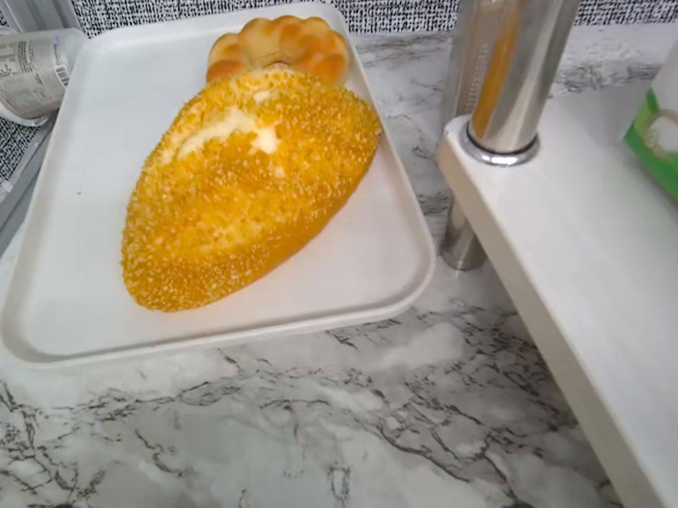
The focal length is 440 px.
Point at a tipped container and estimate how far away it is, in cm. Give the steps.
Location: (23, 72)
Edge pixels: (1, 116), (34, 31)
Size in the image = √((34 − 1)² + (116 − 31)²) = 91 px
Actual size ≈ 7.0 cm
Distance = focal length × actual size / size in the image = 440 × 7.0 / 91 = 33.8 cm
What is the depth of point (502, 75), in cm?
15.5
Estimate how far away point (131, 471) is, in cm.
17.7
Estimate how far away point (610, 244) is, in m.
0.146
